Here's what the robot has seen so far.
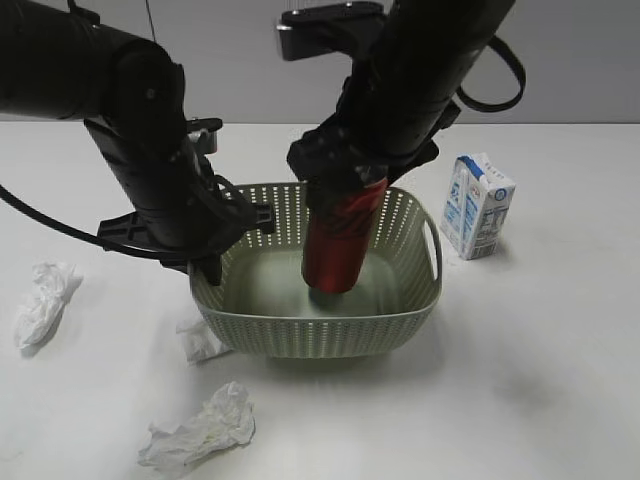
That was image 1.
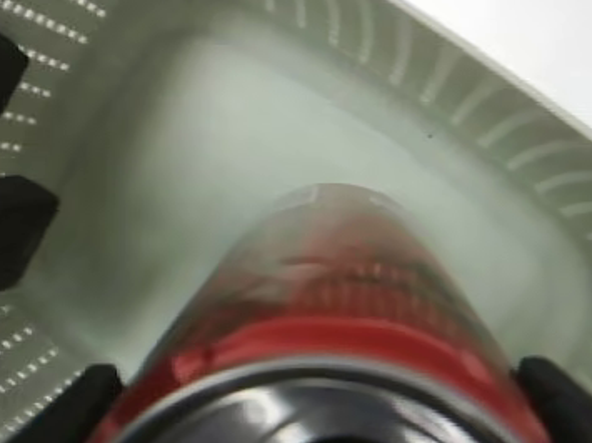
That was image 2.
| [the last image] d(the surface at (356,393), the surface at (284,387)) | 0.3 in |
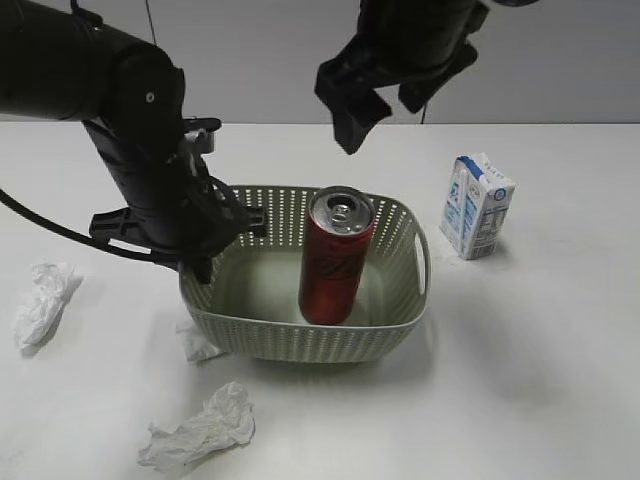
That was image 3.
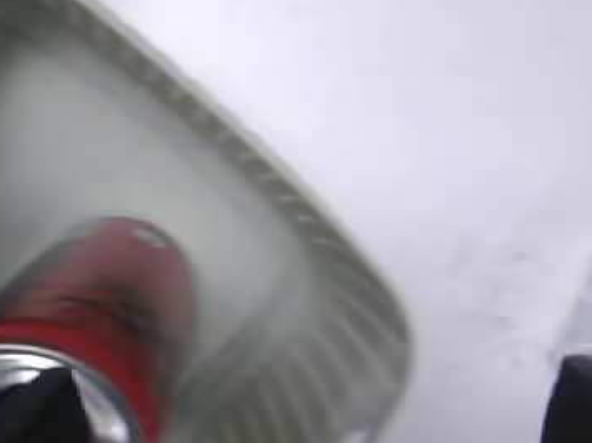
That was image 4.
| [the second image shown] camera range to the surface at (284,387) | 3.1 in |
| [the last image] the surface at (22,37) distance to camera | 12.0 in |
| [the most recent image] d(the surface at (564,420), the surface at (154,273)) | 6.7 in |
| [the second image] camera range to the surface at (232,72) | 10.6 in |
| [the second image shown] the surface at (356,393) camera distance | 3.1 in |
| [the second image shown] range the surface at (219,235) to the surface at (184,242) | 0.5 in |
